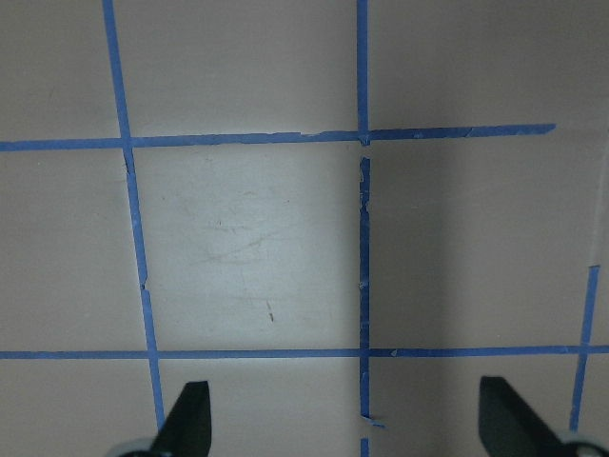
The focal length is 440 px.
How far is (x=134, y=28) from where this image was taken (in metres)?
0.421

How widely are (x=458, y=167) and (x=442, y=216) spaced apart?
0.052 m

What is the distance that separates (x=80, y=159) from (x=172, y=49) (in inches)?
5.84

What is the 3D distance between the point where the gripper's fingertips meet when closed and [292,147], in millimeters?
318

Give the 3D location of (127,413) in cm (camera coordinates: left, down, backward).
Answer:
(21.6, 22.0, -52.8)

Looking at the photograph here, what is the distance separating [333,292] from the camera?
0.481 m

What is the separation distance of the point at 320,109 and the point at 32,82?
0.940 ft

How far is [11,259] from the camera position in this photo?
48.4cm

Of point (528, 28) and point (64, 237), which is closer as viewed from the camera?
point (528, 28)

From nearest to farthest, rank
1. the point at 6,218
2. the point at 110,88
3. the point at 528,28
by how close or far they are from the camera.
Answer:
the point at 528,28 → the point at 110,88 → the point at 6,218

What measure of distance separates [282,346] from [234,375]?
68 millimetres

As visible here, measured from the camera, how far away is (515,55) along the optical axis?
41.5 centimetres

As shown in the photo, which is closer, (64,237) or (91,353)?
(64,237)

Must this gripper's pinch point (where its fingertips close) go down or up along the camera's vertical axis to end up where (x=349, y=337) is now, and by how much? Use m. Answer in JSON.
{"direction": "down", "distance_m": 0.062}

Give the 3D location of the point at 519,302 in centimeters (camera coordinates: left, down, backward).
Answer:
(-22.9, 7.8, -47.6)

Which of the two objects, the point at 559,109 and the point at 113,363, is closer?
the point at 559,109

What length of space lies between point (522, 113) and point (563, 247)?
0.481 feet

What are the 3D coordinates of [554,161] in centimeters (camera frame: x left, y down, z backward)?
(-24.6, -6.9, -43.8)

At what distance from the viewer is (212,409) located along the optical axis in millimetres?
522

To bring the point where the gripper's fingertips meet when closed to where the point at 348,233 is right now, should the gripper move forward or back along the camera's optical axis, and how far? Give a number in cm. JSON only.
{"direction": "forward", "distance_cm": 30.4}

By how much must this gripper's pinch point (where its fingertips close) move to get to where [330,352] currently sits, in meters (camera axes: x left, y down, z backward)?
(-0.014, 0.081, -0.338)

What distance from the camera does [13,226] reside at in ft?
1.556

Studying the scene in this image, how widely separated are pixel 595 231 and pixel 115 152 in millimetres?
500

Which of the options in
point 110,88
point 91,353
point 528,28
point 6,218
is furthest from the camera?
point 91,353

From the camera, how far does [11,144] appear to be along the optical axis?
0.453 m

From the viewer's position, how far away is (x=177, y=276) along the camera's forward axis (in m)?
0.482

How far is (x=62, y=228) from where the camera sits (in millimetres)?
473
